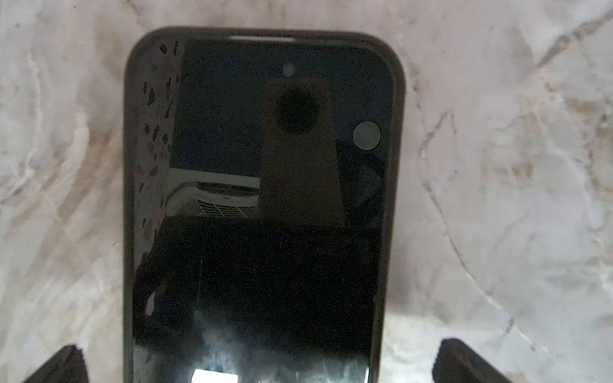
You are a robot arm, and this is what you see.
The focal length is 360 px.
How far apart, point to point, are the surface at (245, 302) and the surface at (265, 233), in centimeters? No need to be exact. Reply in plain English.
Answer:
The surface at (265, 233) lies at a distance from the surface at (245, 302) of about 2 centimeters.
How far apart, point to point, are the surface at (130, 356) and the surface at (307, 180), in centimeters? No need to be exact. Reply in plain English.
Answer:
The surface at (307, 180) lies at a distance from the surface at (130, 356) of about 8 centimeters.
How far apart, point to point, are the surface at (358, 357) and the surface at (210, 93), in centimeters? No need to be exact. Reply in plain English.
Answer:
The surface at (210, 93) lies at a distance from the surface at (358, 357) of about 8 centimeters.
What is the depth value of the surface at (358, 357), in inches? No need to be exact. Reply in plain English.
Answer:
From where the picture was taken, the surface at (358, 357) is about 4 inches away.
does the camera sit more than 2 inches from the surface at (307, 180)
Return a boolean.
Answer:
True
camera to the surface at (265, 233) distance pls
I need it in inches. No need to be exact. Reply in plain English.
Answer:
The estimated depth of the surface at (265, 233) from the camera is 4 inches.
